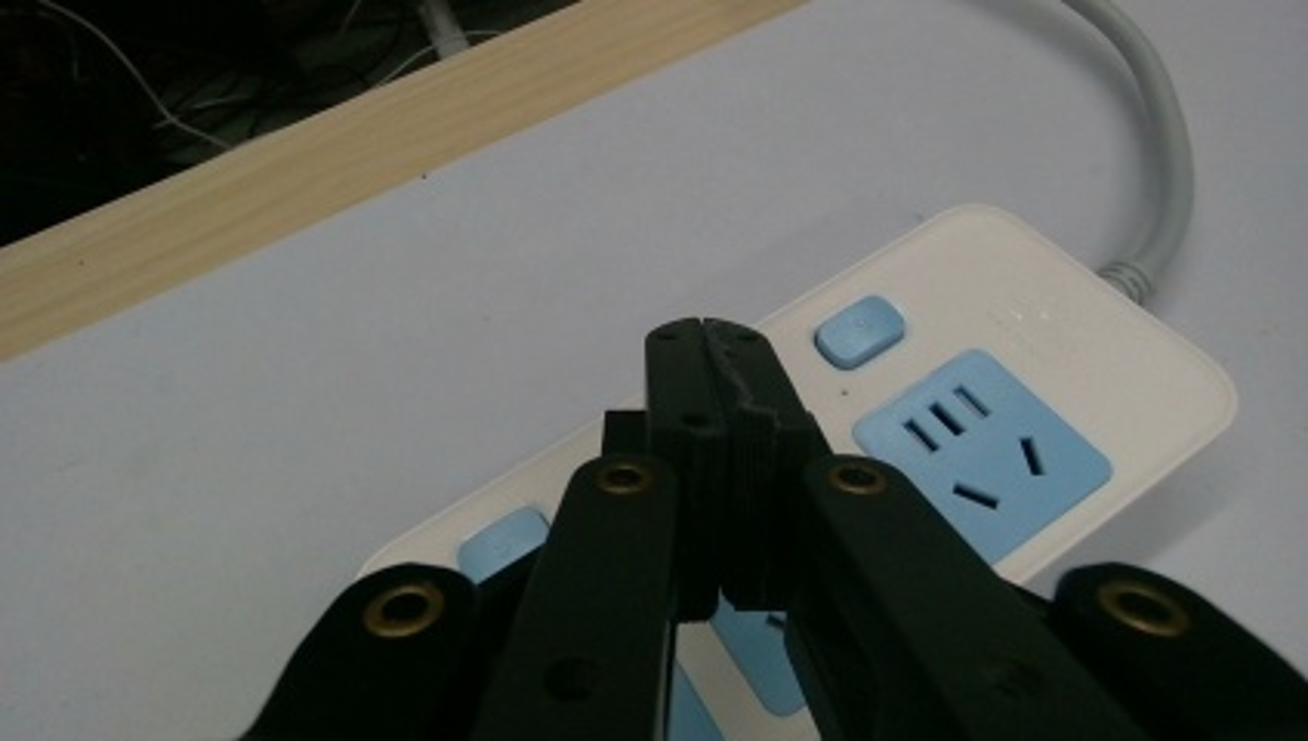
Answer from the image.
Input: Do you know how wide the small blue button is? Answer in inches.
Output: 0.5 inches.
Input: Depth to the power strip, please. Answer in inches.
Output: 5.3 inches.
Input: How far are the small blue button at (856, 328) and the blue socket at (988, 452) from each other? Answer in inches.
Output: 1.4 inches.
